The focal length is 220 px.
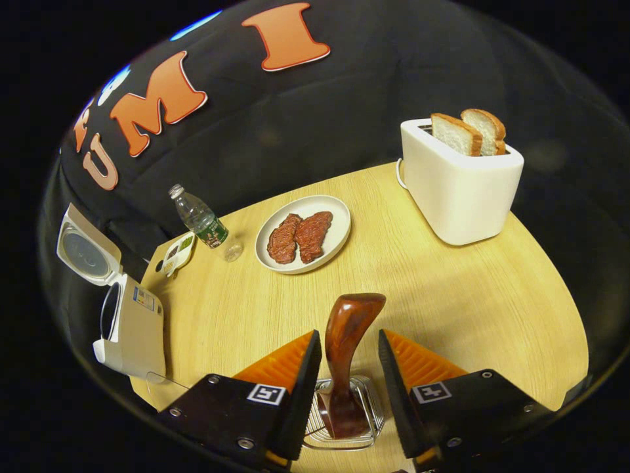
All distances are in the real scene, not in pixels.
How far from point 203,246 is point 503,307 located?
70.1 cm

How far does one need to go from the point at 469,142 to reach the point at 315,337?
0.877ft

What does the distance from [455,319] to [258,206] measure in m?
0.566

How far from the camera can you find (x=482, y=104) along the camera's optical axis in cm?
33.5

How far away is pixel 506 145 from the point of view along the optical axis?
15.8 centimetres

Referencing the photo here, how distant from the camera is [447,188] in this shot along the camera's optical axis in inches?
8.16

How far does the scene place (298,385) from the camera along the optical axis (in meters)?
0.077

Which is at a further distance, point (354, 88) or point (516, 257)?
point (354, 88)

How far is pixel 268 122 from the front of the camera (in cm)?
45.4

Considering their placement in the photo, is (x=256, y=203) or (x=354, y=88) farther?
(x=256, y=203)

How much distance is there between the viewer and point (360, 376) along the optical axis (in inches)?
7.49

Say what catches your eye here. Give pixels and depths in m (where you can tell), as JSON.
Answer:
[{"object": "chopstick holder", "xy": [371, 407]}, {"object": "wooden spoon", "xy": [345, 348], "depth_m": 0.111}]

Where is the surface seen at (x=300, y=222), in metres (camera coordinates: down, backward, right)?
(-0.033, -0.438, -0.030)

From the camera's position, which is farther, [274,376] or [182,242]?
[182,242]

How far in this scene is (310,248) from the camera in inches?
14.25

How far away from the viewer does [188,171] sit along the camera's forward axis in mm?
549

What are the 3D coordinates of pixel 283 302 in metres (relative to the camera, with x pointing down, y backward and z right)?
(0.120, -0.323, -0.053)

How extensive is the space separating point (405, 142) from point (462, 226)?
19.3cm
